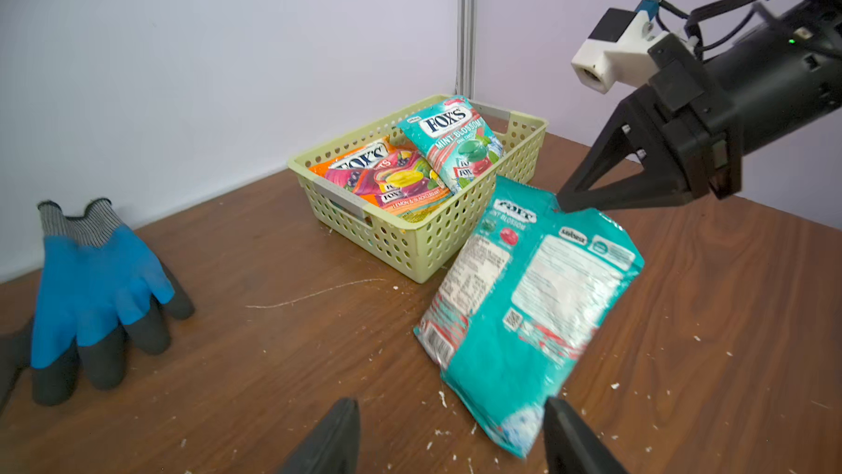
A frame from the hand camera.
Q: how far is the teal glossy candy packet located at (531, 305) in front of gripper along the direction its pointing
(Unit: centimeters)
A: 12.0 centimeters or so.
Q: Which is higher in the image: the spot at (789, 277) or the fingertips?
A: In the image, the spot at (789, 277) appears higher than the fingertips.
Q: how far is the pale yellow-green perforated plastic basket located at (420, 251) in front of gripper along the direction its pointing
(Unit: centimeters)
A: 20.1 centimeters or so.
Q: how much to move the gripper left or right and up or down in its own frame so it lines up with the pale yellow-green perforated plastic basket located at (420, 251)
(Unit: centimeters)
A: You'd move 2.6 centimeters left and 7.1 centimeters down.
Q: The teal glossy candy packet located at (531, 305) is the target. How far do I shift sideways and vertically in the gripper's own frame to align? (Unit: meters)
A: Move the gripper 0.062 meters right and 0.066 meters down.
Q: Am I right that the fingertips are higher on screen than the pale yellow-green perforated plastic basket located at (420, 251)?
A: No.
